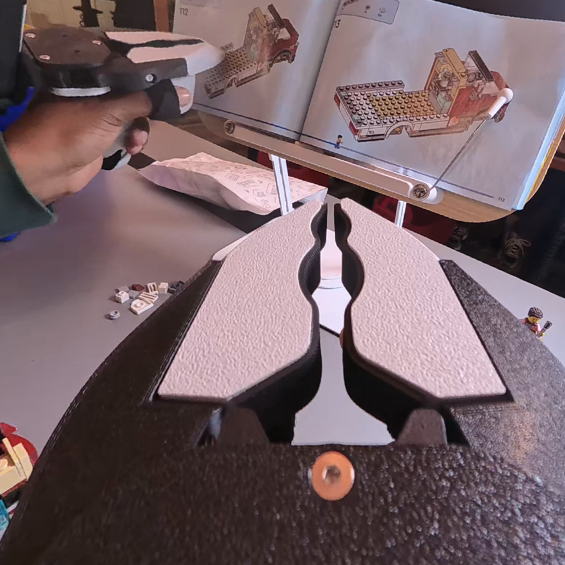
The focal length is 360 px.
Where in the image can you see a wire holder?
(501, 100)

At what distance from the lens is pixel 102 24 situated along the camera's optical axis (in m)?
3.786

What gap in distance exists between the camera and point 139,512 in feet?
0.178

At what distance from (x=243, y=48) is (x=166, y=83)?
79 millimetres

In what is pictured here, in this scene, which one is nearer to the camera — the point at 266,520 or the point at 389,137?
the point at 266,520

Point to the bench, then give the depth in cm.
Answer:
(45, 261), 40.6 cm

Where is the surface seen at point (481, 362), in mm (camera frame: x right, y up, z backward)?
(39, -15, -68)

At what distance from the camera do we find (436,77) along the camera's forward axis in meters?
0.233

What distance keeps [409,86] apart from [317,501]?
0.906 feet

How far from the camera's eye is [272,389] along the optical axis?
72 millimetres

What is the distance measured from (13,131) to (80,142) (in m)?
0.041

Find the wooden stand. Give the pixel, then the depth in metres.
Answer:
[368,169], 0.267 metres

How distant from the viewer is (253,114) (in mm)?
305

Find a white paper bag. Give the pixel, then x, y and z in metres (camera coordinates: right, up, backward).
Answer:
(220, 174), at (-0.083, 0.156, -0.501)

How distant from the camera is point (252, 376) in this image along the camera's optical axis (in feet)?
0.236

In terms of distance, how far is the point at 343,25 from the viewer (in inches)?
9.81

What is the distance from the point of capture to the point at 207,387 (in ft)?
0.235

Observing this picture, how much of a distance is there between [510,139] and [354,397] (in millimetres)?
239

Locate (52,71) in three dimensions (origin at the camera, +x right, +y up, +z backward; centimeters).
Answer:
(-15.1, 14.3, -24.3)

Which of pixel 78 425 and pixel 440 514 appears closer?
pixel 440 514

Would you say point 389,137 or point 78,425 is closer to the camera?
point 78,425
